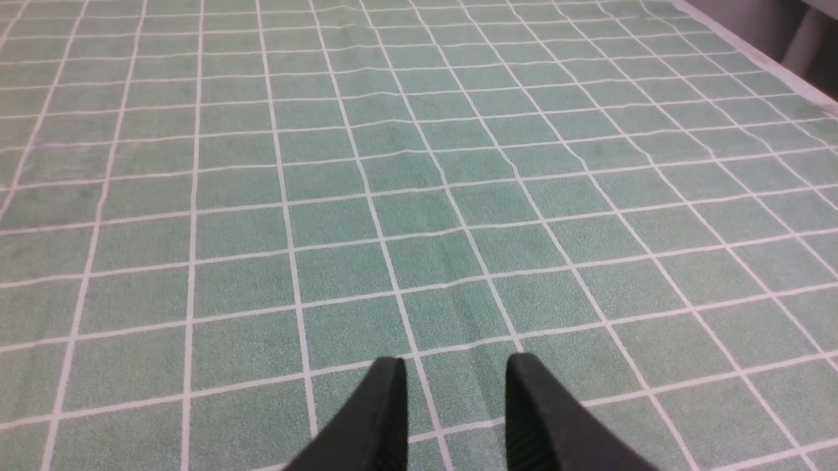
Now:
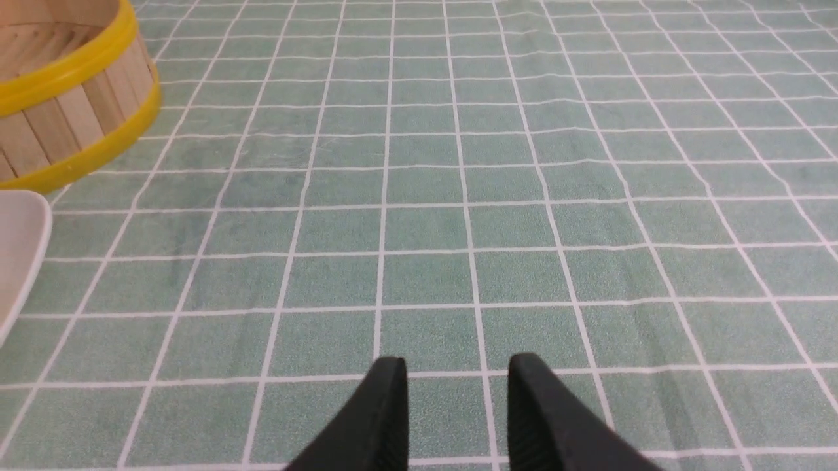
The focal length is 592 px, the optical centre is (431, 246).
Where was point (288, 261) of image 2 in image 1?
[83, 283]
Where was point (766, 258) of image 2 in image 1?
[567, 230]
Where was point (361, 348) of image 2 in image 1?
[171, 367]
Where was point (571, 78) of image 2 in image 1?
[388, 71]
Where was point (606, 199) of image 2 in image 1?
[425, 187]
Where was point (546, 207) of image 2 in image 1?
[368, 199]
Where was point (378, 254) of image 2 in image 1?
[188, 264]
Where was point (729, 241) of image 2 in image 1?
[535, 217]
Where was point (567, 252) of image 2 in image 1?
[388, 243]
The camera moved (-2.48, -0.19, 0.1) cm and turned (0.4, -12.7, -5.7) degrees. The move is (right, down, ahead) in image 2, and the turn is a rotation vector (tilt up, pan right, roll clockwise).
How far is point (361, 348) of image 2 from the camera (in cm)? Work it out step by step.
Match in image 1: (171, 367)
Lens distortion: small
Corrected for the turn = (171, 367) rotated by (-0.4, 12.7, 5.7) degrees = (306, 344)
Shift in x = 306 - 361 = -55 px
Pixels from centre = 306 - 431 = -125 px
Depth = (focal length × move right - pixels from centre × move ahead) / shift = (592 × (-2.48) - (-125) × 0.1) / (-55) = (-1468.16 - (-12.5)) / (-55) = -1455.66 / (-55) = 26.5 cm
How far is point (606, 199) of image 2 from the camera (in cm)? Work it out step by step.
Match in image 1: (425, 187)
Lens distortion: small
Corrected for the turn = (425, 187) rotated by (-0.4, 12.7, 5.7) degrees = (564, 196)
Shift in x = 564 - 606 = -42 px
Pixels from centre = 564 - 431 = 133 px
Depth = (focal length × move right - pixels from centre × move ahead) / shift = (592 × (-2.48) - 133 × 0.1) / (-42) = (-1468.16 - 13.3) / (-42) = -1481.46 / (-42) = 35.3 cm
